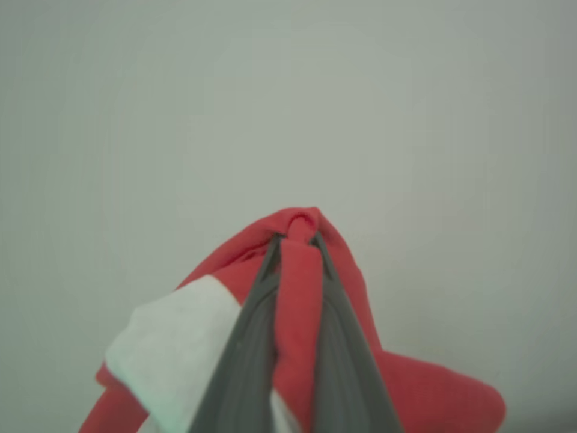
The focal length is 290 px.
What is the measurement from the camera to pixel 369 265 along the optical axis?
0.429 meters

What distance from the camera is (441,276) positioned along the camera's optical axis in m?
0.435

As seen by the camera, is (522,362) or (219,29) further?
(522,362)

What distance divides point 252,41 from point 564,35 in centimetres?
45.3

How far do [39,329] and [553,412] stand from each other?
2.856 ft

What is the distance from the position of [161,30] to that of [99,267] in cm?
34.0

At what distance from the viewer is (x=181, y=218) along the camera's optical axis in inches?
16.27

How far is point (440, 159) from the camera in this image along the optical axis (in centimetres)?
41.9

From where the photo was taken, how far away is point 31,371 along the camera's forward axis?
0.424 meters

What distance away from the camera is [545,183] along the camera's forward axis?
429 millimetres

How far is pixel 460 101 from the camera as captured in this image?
0.411 meters

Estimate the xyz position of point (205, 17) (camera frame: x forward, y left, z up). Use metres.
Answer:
(0.390, 0.110, 0.265)

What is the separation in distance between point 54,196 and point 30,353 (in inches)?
9.76

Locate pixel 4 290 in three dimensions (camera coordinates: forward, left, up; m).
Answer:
(0.411, 0.423, -0.110)

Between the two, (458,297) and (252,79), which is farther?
(458,297)

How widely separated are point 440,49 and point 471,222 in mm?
251

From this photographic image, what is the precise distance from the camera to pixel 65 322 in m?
0.419

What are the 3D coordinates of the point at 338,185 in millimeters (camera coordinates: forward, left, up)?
(418, -73, 44)

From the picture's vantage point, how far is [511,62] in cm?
40.7

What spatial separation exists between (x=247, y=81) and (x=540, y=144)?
0.441 m

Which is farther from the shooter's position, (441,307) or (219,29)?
(441,307)
